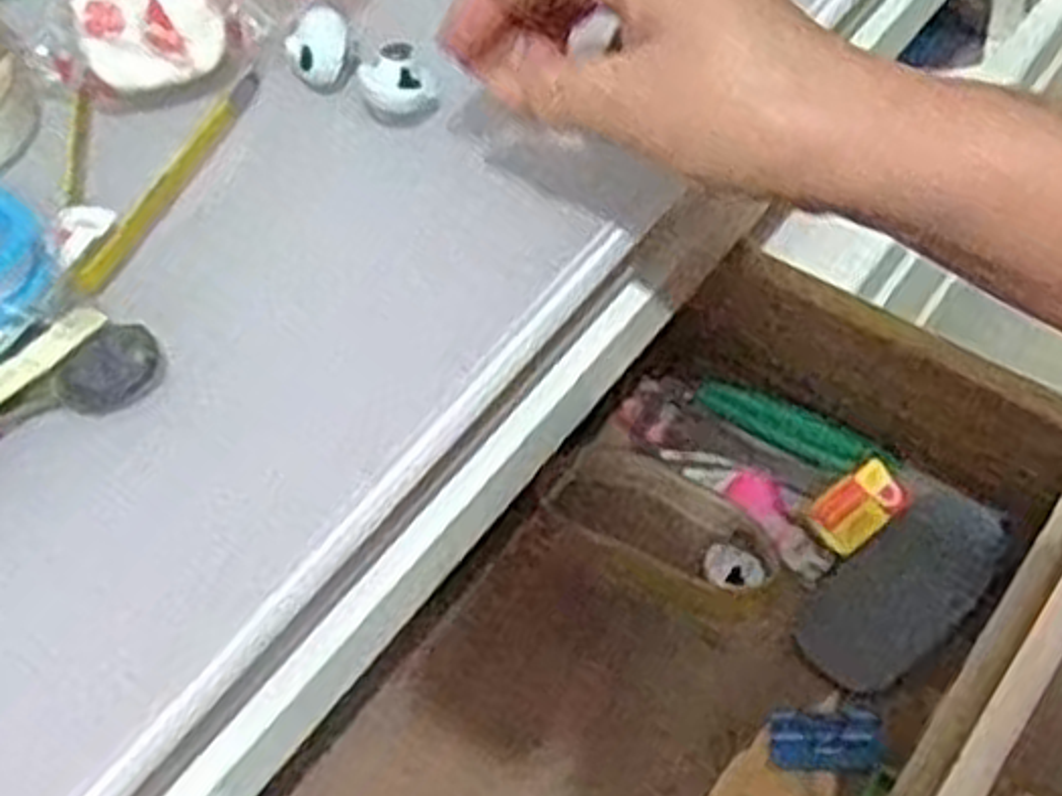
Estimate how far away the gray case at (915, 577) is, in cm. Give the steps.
Edges: (820, 675), (989, 507)
True size ≈ 9.6 cm
Apparent size = √((989 − 820)² + (675 − 507)²) = 238 px
Focal length ≈ 1380 px
Distance from the camera = focal length × true size ÷ apparent size = 1380 × 9.6 ÷ 238 = 55.7 cm
